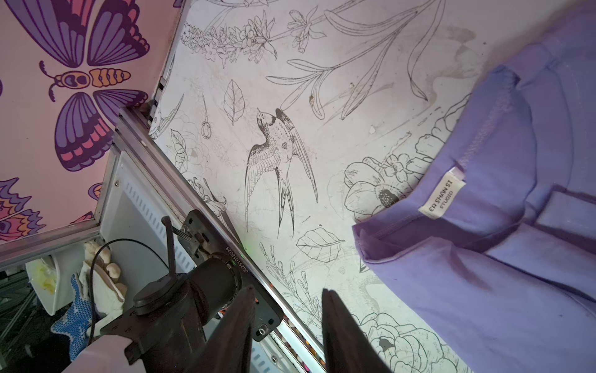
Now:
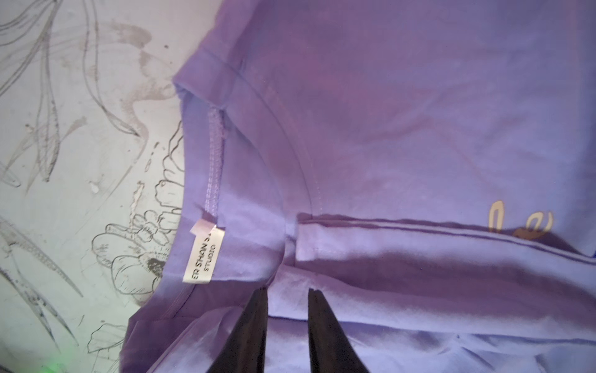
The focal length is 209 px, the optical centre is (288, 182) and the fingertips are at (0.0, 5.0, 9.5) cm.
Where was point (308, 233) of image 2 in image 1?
[562, 203]
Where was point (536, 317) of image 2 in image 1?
out of view
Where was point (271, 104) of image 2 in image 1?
[568, 93]
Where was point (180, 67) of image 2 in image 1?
[507, 56]
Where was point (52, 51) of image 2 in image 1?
[395, 40]
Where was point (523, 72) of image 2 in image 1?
out of view
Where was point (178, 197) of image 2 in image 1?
[435, 149]
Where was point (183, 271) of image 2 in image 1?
[424, 202]
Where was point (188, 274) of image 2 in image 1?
[427, 206]
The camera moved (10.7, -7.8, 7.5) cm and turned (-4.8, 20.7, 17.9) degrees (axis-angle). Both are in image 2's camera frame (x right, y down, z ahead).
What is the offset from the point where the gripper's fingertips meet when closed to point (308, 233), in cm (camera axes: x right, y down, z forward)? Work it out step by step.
Same point in image 1: (562, 203)
Lens distortion: small
Without the rotation = (562, 203) rotated by (4.8, -20.7, -17.9) degrees = (414, 130)
Disparity in x = 414 - 308 = 106 px
Pixels from centre = 414 - 288 = 126 px
Depth = (focal length * move right - pixels from centre * move ahead) / disparity = (209 * 10.7 - 126 * 7.5) / 106 = (2236.3 - 945) / 106 = 1291.3 / 106 = 12.2 cm
Right of the camera: about 1.2 cm
Down from the camera: about 2.8 cm
From the fingertips = (right, down, depth) - fingertips = (1.2, 2.8, 12.2) - (0.0, 5.0, 9.5) = (1.2, -2.2, 2.7) cm
Between the fingers? no
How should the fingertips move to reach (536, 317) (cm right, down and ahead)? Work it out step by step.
Same point in image 1: out of view, so can't triangulate
Estimated depth: about 11.4 cm
Right of the camera: about 13.6 cm
Down from the camera: about 6.9 cm
From the fingertips = (right, down, depth) - fingertips = (13.6, 6.9, 11.4) - (0.0, 5.0, 9.5) = (13.6, 1.9, 1.9) cm
Between the fingers? no
